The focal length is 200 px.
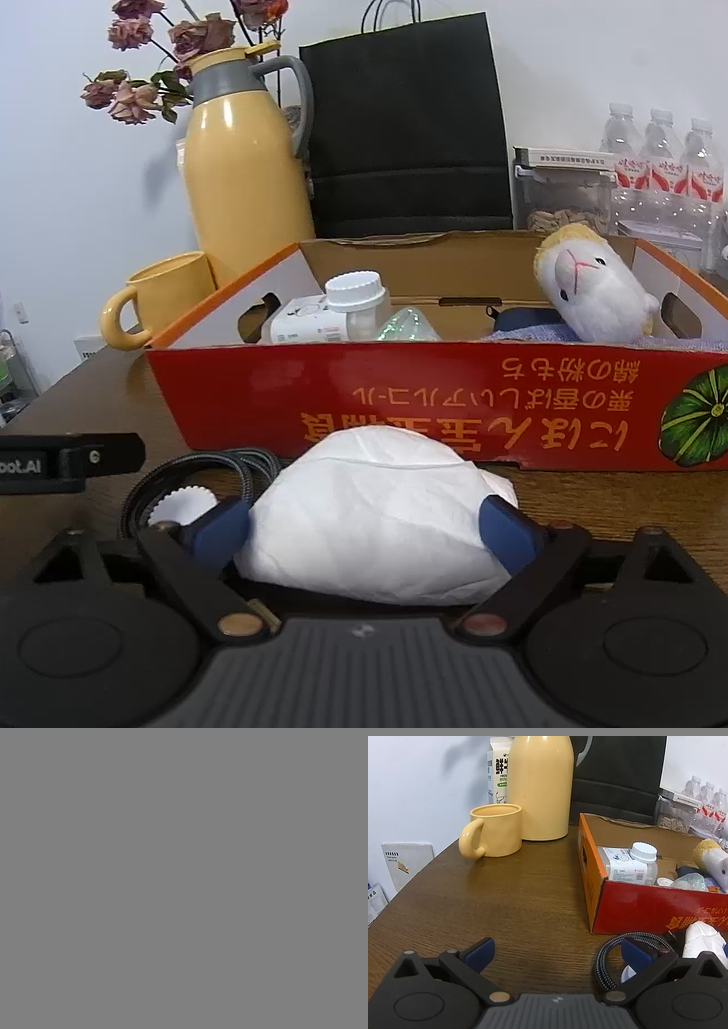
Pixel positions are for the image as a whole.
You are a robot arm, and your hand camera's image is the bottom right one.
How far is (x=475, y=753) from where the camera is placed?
52.8 cm

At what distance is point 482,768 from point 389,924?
0.562 m

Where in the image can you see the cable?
(602, 963)

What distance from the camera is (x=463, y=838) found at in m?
0.268

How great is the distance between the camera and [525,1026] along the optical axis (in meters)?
0.043

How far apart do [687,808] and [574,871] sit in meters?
0.371

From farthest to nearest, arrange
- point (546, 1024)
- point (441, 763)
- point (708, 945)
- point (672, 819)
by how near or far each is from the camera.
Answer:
point (441, 763), point (672, 819), point (708, 945), point (546, 1024)

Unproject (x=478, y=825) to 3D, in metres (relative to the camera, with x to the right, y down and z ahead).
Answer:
(-0.108, -0.088, 0.284)

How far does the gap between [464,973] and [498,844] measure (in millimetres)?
274

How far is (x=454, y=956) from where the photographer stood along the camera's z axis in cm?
8.4

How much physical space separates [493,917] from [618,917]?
0.134 m

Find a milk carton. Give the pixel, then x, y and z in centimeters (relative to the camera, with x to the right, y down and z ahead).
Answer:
(498,771), at (-11.6, -25.7, 40.0)

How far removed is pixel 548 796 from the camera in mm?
349

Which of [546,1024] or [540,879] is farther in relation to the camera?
[540,879]

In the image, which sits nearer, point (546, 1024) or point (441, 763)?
point (546, 1024)

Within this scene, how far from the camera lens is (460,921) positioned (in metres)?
0.207

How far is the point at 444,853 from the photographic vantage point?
0.346 m

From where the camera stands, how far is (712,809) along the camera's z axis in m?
0.443

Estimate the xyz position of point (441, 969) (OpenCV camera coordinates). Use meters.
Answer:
(-0.051, 0.041, 0.079)
